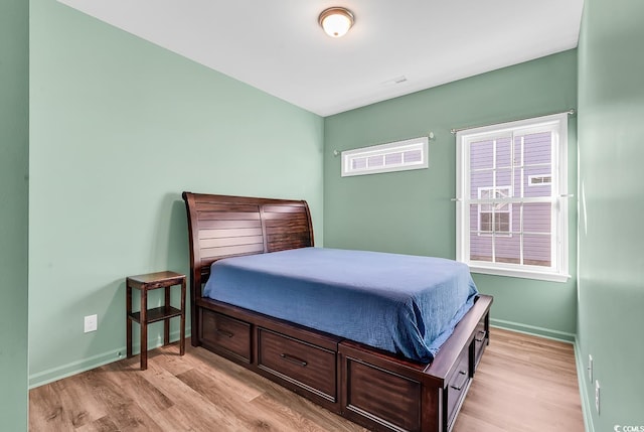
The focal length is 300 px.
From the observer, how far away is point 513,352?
8.36 feet

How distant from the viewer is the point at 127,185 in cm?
253

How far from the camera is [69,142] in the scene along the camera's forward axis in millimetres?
2221

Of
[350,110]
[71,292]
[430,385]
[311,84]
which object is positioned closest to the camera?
[430,385]

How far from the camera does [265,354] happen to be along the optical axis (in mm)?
2162

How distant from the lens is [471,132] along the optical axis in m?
3.29

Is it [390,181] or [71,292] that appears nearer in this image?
[71,292]

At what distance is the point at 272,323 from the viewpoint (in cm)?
210

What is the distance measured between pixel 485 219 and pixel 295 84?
8.81 ft

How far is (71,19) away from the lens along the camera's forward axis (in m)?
2.25

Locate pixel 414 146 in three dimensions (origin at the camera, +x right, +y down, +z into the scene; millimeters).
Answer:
(1164, -878, 3768)

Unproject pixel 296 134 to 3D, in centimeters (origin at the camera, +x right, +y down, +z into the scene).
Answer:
(-36, -116, 422)

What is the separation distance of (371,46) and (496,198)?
2.03m

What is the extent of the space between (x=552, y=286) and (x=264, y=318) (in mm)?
2692

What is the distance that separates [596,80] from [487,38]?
1.37 metres

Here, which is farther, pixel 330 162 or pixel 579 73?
pixel 330 162

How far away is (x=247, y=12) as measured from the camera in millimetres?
2305

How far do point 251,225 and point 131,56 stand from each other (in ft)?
6.06

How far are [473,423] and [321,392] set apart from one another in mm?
883

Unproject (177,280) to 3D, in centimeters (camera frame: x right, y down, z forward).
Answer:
(-120, 54, 248)

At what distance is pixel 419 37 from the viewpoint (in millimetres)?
2631

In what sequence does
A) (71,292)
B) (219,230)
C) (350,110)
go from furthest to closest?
(350,110), (219,230), (71,292)

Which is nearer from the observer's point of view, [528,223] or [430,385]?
[430,385]
